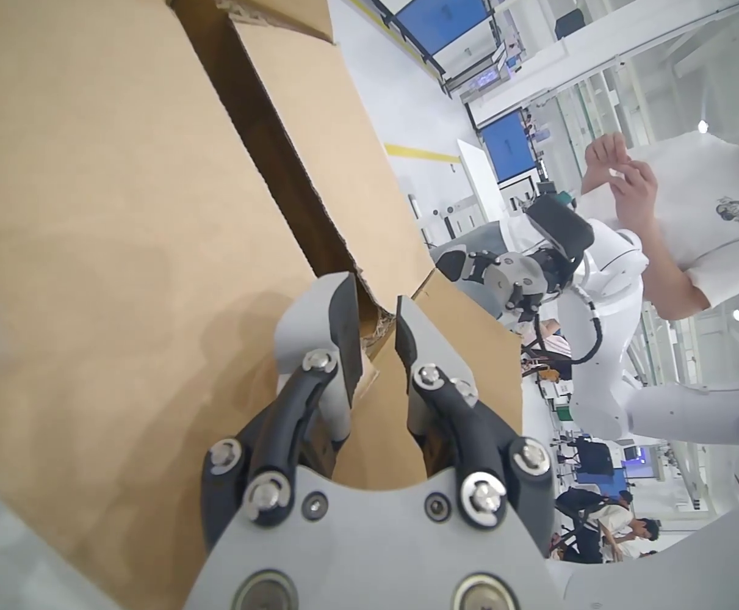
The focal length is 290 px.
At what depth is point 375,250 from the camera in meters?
0.23

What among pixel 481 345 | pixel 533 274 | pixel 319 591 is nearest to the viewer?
pixel 319 591

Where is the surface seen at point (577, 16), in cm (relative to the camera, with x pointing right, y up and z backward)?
(323.1, 451.7, -393.0)

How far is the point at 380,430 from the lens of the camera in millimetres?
154

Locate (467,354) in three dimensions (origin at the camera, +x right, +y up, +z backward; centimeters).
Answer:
(7.9, -4.0, -23.5)

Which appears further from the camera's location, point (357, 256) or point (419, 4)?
point (419, 4)

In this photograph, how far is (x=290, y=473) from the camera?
0.06 metres

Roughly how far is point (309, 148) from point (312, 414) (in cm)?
18.3

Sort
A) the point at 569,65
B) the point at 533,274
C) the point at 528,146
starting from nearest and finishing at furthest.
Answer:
the point at 533,274 < the point at 569,65 < the point at 528,146

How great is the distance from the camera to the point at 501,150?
5411 mm

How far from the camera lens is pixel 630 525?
278.3cm

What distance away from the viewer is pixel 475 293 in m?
0.37

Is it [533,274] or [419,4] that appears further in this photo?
[419,4]

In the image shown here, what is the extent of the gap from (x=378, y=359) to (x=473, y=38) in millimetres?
5410

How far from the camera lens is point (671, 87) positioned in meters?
3.89

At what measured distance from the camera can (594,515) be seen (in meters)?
2.78

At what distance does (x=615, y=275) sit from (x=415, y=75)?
164.09 inches

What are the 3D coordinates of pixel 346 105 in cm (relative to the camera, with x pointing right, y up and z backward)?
(-2.1, 17.4, -24.8)

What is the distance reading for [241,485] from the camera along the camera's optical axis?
0.07 metres

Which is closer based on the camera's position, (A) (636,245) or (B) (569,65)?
(A) (636,245)

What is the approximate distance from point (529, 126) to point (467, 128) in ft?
3.90

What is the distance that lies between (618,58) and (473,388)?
6.25m

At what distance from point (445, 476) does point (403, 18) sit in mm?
4417
